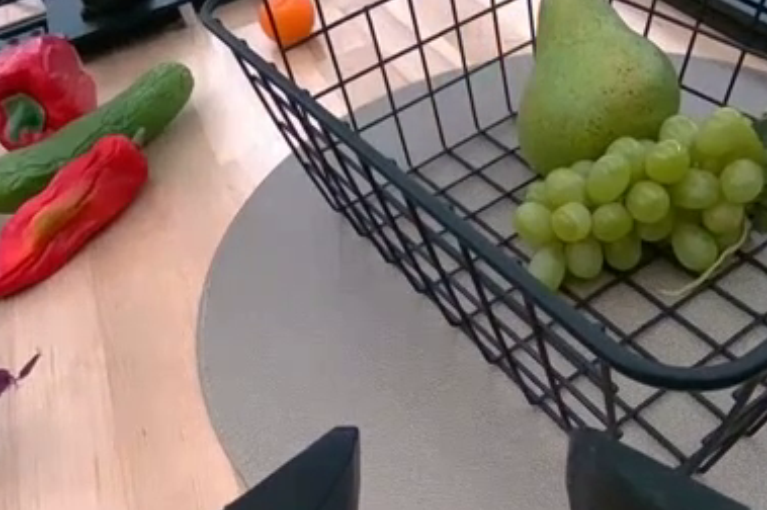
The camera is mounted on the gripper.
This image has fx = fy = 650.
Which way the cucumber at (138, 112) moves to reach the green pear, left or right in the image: right.
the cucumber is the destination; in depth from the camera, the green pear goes farther
